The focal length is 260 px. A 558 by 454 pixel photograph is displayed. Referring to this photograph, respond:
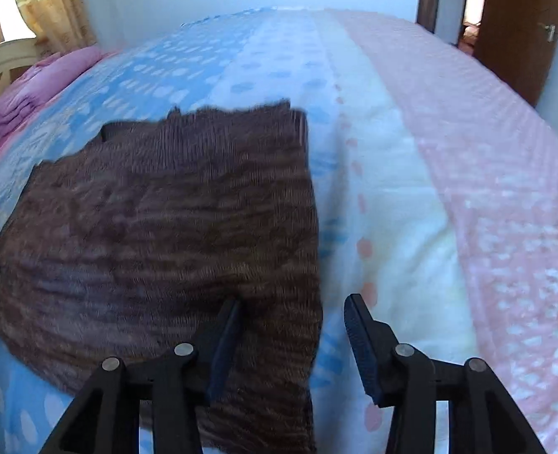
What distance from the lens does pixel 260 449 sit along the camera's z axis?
0.08 metres

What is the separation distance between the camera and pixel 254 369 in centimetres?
10.1

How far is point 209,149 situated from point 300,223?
0.320 ft

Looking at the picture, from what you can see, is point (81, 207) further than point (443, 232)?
Yes

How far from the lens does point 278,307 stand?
0.11 metres

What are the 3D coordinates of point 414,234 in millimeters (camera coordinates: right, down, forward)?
(86, 4, 148)

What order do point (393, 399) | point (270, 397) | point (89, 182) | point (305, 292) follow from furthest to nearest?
point (89, 182)
point (305, 292)
point (270, 397)
point (393, 399)

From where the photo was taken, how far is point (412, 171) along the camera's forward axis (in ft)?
0.59

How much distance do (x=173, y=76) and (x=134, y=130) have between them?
0.20 metres

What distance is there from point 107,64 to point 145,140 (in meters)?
0.85

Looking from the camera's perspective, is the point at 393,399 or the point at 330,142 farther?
the point at 330,142

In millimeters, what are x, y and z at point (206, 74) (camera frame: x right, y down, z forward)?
(-112, -229, 328)

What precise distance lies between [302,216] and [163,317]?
0.09 metres

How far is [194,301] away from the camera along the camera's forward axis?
121 mm

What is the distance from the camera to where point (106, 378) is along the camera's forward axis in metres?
0.05

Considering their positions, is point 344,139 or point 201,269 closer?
point 201,269

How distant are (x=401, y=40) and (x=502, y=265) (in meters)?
0.58

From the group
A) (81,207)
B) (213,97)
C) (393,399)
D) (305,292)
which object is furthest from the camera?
(213,97)

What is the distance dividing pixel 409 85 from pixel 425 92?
0.93 inches

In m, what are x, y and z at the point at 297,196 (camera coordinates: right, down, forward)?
(0.011, -0.018, 0.148)

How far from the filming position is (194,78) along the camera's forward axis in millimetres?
329

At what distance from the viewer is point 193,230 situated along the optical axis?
0.14 m

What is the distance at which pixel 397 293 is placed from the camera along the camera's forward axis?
0.13 meters
